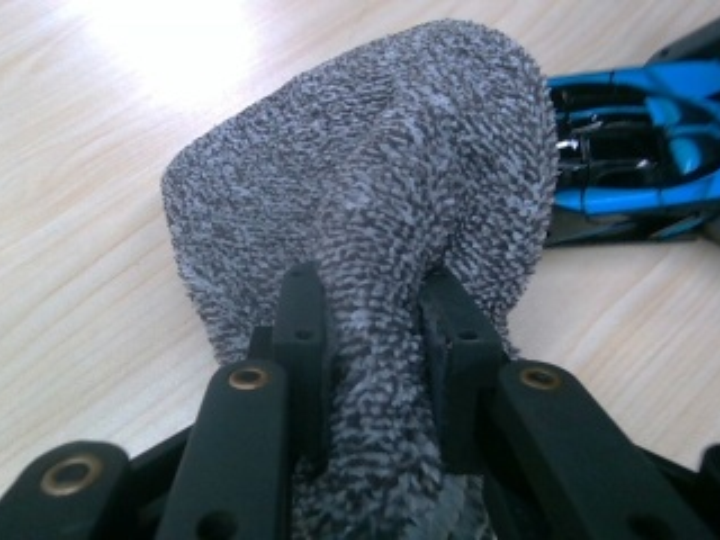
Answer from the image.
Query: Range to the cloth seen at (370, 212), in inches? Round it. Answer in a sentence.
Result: The camera sees the cloth seen at (370, 212) at a depth of 3 inches.
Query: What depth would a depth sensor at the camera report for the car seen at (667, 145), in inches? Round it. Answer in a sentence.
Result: The estimated depth of the car seen at (667, 145) from the camera is 7 inches.
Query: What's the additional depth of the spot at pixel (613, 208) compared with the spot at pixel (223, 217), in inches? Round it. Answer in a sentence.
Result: The depth of the spot at pixel (613, 208) exceeds that of the spot at pixel (223, 217) by 2 inches.
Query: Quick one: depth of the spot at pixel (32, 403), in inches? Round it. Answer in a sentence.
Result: The spot at pixel (32, 403) lies at roughly 6 inches from the camera.
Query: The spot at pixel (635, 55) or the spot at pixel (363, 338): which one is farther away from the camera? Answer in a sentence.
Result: Of the spot at pixel (635, 55) and the spot at pixel (363, 338), the one sitting further away is the spot at pixel (635, 55).
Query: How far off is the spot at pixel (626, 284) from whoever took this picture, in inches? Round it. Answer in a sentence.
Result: Relative to the camera, the spot at pixel (626, 284) sits at a depth of 7 inches.
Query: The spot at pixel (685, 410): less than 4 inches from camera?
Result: no
